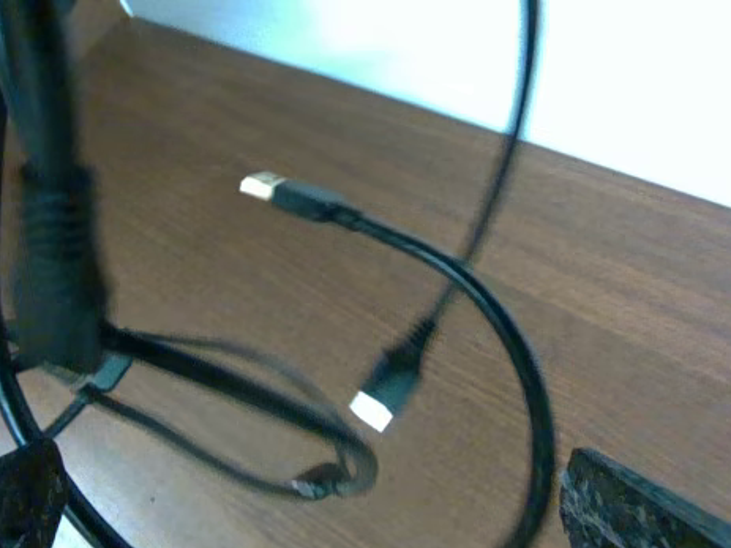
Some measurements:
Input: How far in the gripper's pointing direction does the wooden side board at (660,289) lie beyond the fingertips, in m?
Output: 0.288 meters
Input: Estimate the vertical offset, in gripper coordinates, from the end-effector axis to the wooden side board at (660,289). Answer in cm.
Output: down 9.8 centimeters
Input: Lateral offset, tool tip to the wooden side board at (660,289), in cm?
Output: right 26.5 centimeters
